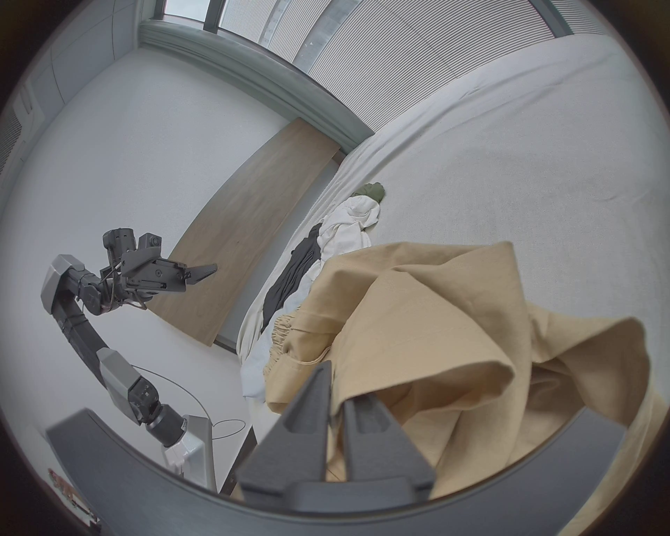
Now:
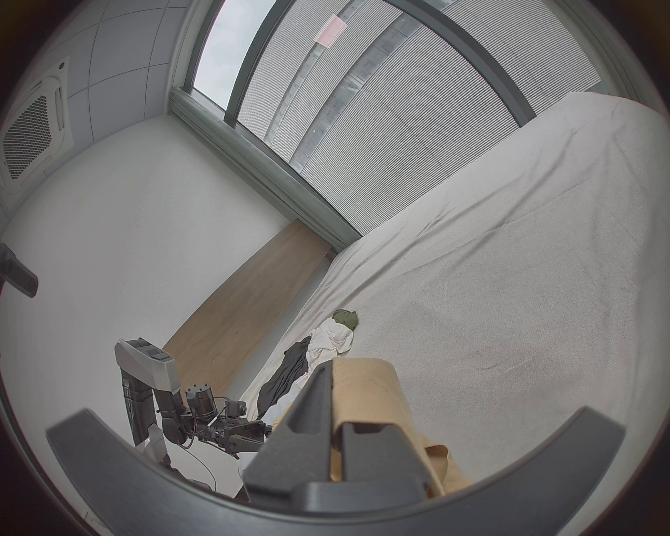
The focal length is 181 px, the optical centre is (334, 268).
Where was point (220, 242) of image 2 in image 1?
[211, 150]
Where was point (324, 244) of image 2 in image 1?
[331, 144]
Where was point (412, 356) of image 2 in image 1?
[486, 201]
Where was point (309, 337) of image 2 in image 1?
[320, 223]
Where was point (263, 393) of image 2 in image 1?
[268, 299]
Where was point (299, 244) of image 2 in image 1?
[302, 143]
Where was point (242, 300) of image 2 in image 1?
[241, 207]
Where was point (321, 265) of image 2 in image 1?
[329, 167]
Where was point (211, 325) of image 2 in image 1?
[209, 237]
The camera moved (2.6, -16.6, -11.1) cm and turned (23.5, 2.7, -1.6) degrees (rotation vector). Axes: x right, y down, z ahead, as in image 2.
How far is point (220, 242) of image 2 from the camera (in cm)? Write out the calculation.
Match in image 1: (211, 150)
Lens distortion: too large to triangulate
Depth ≈ 112.1 cm
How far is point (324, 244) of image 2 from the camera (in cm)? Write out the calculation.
Match in image 1: (331, 144)
Lens distortion: too large to triangulate
Depth ≈ 152.6 cm
